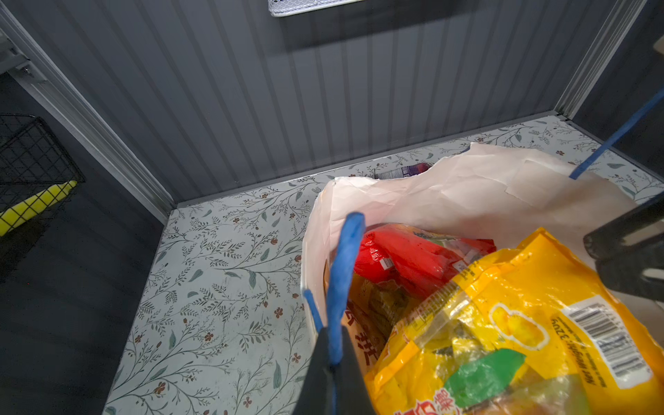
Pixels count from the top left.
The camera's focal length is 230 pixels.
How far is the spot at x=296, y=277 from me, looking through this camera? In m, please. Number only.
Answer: 0.463
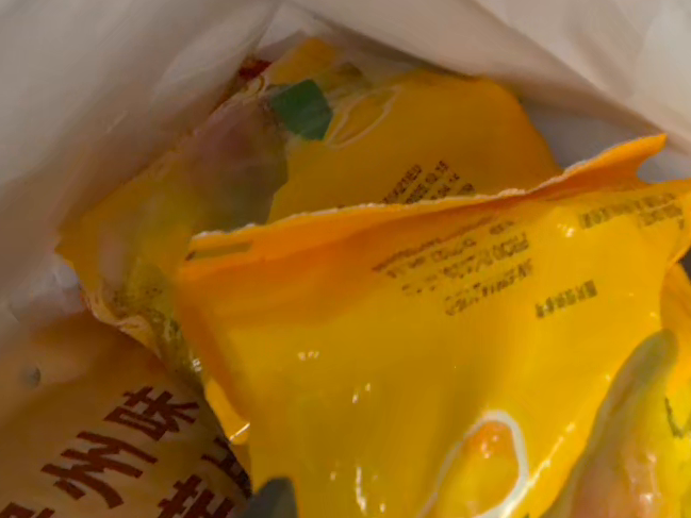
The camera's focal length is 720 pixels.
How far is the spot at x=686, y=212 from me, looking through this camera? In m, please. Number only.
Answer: 0.156
